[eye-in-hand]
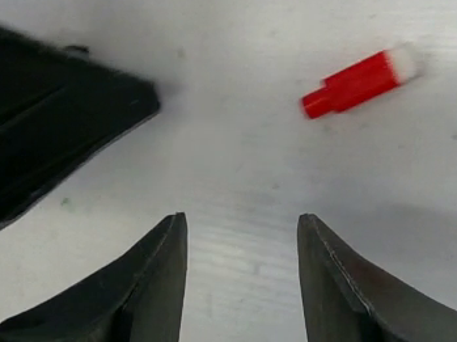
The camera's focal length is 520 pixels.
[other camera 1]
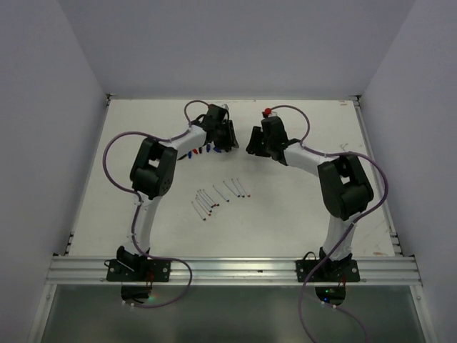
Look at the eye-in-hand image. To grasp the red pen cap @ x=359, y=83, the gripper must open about 13 mm.
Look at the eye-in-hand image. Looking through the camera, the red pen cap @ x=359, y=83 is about 171 mm away.
